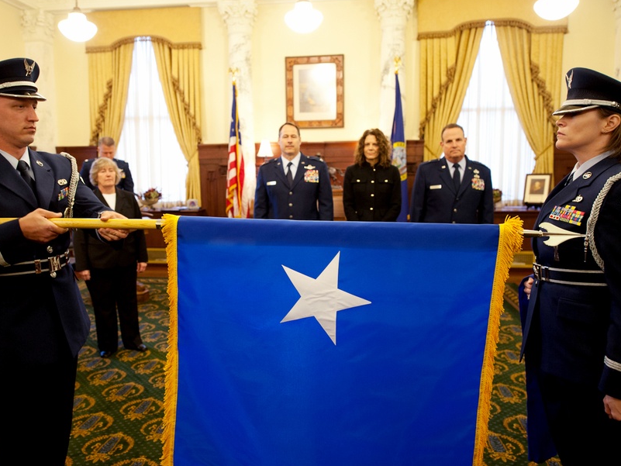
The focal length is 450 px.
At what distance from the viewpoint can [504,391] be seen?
2954mm

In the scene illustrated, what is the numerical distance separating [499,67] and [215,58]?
4715mm

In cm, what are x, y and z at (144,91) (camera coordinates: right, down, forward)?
(-296, -251, 789)

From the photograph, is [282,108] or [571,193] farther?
[282,108]

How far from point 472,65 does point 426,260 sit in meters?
7.01

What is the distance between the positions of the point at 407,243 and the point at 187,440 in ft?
3.18

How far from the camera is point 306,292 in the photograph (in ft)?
4.61

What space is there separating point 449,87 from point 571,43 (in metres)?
1.93

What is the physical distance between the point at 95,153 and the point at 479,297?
7.97 metres

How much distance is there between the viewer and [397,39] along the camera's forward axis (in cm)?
711

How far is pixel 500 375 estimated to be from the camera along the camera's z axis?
3.19 metres

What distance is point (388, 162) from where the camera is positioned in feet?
13.6

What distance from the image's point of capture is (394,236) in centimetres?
135

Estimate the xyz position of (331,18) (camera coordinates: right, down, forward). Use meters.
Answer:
(0.34, -3.53, 7.47)

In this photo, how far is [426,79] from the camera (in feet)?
24.4

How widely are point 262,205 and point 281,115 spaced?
13.6ft

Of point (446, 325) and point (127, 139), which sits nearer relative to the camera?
point (446, 325)

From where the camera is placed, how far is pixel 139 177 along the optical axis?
8.04 m

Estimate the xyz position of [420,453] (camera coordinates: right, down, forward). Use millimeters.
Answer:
(331, 665, 1365)

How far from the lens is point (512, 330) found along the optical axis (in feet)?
13.3
